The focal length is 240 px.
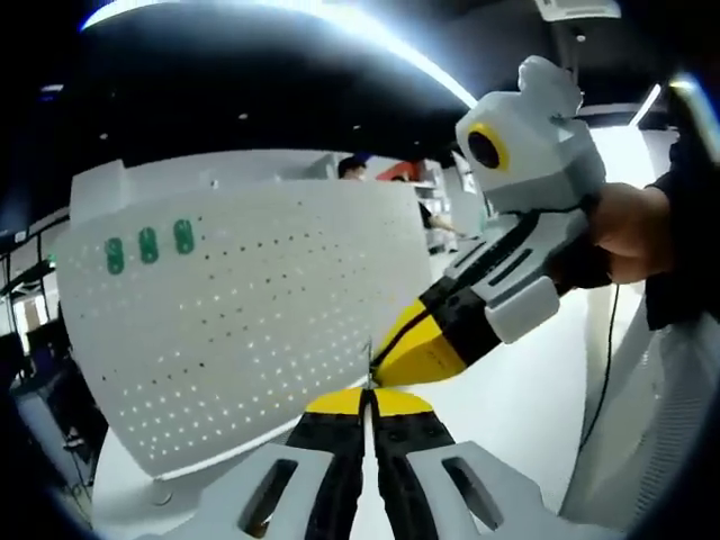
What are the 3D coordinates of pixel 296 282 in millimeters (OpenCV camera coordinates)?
(-101, 11, 342)

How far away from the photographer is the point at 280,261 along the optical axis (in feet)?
1.07

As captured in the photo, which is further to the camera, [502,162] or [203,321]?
[203,321]

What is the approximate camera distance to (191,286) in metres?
0.24

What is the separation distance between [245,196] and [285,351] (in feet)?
0.75

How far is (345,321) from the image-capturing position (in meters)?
0.40

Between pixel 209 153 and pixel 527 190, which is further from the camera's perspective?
pixel 209 153

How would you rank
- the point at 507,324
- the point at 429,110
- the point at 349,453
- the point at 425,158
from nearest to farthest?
the point at 349,453 → the point at 507,324 → the point at 429,110 → the point at 425,158

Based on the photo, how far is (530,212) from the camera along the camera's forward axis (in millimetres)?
105

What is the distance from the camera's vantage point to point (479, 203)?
454.7cm

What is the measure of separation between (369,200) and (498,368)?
1.284ft

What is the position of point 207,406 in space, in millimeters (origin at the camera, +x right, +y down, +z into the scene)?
(-211, 176, 233)

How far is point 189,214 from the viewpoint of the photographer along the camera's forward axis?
0.776ft

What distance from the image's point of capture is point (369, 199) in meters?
0.45

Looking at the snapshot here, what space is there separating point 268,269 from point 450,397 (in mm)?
328

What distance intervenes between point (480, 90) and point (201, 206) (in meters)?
3.74

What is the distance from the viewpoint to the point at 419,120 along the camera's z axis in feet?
10.03
